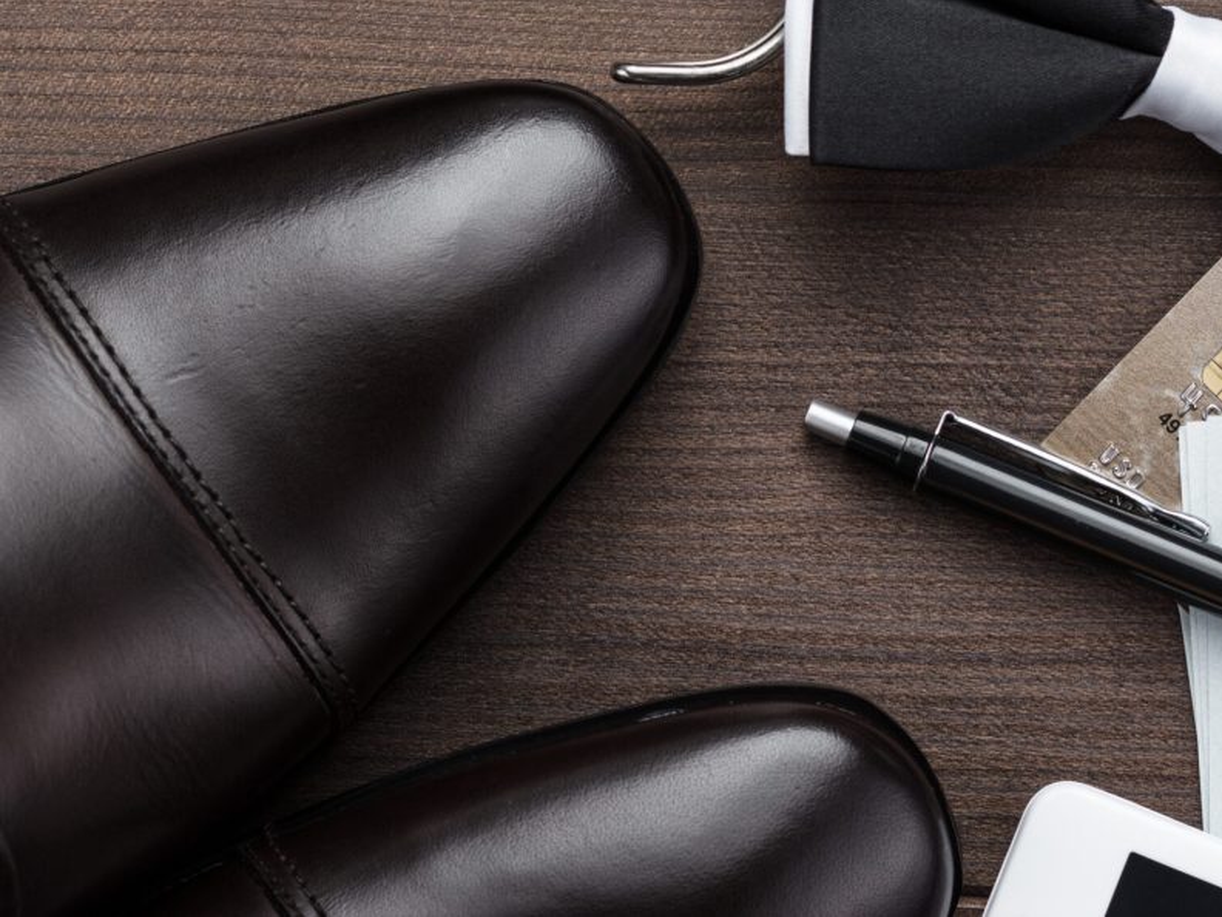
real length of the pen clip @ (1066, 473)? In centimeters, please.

3.8 centimeters

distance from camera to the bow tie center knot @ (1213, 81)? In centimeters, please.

29.2 centimeters

